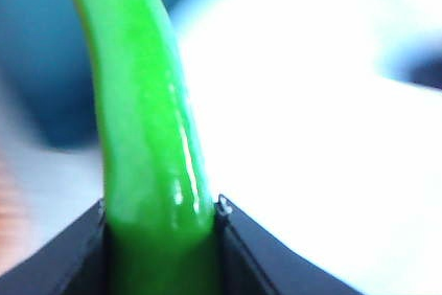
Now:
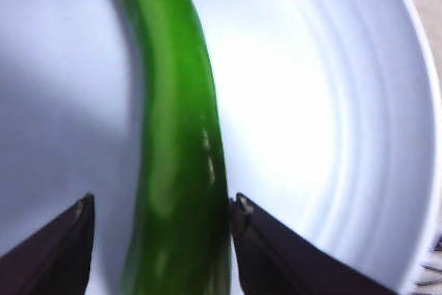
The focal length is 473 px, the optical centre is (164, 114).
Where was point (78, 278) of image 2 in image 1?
on the gripper
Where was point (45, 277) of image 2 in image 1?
on the gripper
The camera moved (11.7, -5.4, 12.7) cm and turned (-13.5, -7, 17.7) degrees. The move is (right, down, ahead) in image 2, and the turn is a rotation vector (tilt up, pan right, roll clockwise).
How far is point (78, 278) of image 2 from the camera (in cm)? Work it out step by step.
Same point in image 1: it moves with the camera, so can't triangulate
Depth by eye ≈ 11.5 cm
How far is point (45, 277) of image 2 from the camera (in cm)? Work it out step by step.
Same point in image 1: it moves with the camera, so can't triangulate
Depth by eye ≈ 9.1 cm
